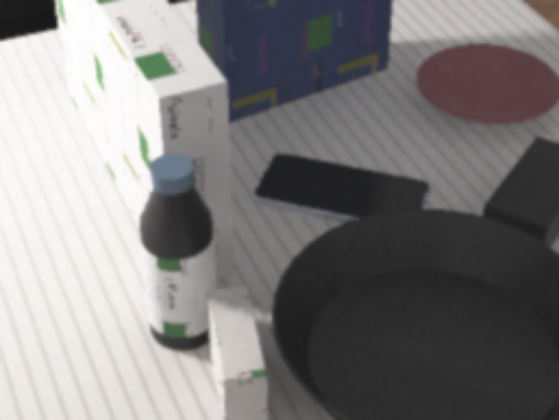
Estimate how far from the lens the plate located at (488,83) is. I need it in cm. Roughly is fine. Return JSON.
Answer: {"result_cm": 112}
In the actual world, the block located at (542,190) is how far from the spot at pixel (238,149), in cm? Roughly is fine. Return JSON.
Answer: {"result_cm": 28}
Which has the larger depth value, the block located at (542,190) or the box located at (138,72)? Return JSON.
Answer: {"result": "block"}
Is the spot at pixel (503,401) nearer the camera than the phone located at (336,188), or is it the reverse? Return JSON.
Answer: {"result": "spot at pixel (503,401)"}
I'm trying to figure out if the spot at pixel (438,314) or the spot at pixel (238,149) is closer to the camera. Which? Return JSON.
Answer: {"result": "spot at pixel (438,314)"}
